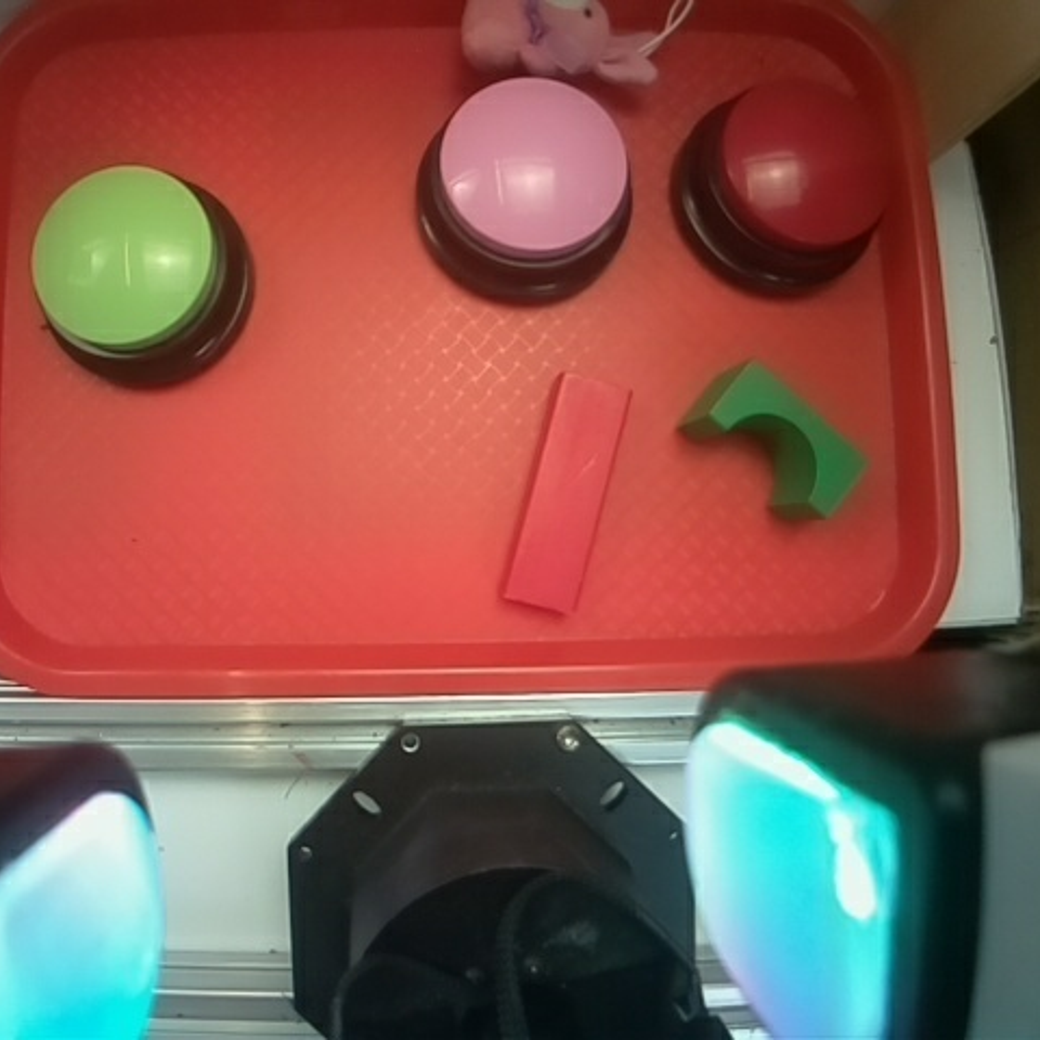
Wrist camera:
- How wide do my fingers need to spread to hold the red block?
- I'd put it at 2.8 centimeters.
- I'd like the distance from the camera to the textured plastic tray.
- 28.4 centimeters from the camera.
- What would a ruler say the red block is, lengthwise?
- I'd guess 8.9 centimeters.
- Distance of the green arch from the lens?
- It's 28.0 centimeters away.
- What's the 3D distance the red block located at (568, 492) to the textured plastic tray located at (308, 583)?
- 10.8 centimeters or so.
